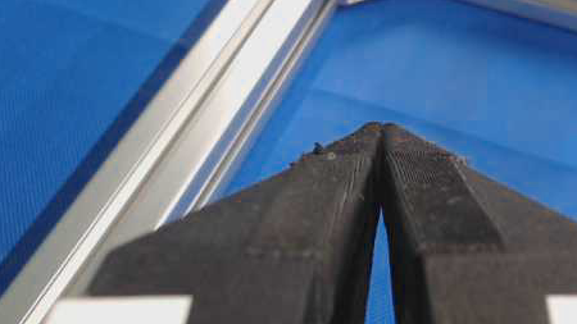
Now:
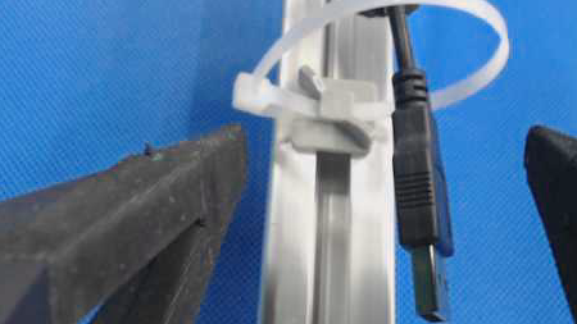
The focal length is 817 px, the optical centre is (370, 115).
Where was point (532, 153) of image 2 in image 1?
on the gripper
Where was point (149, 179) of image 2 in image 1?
on the gripper
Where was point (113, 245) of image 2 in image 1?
on the gripper
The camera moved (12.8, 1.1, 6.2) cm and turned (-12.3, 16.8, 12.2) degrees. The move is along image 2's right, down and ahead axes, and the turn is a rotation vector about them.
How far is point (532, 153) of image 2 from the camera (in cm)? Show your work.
Match in image 1: it moves with the camera, so can't triangulate
Depth by eye ≈ 15.3 cm
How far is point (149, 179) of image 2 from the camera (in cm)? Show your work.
Match in image 1: it moves with the camera, so can't triangulate
Depth by eye ≈ 11.1 cm
